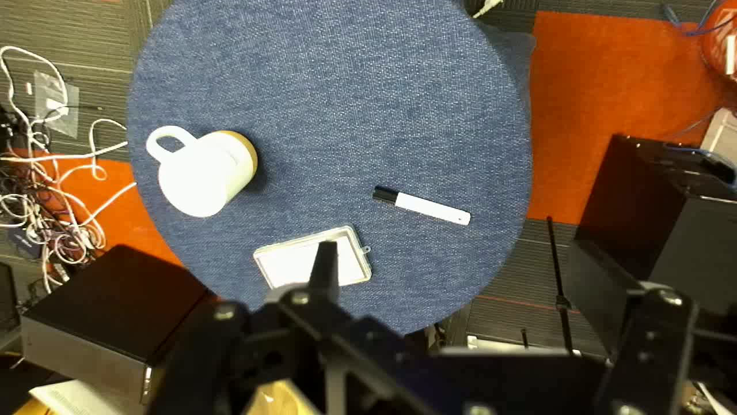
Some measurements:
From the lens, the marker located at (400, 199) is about 60.5 cm away.
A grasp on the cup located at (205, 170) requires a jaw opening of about 11.4 cm.
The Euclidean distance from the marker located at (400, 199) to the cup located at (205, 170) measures 26.1 cm.
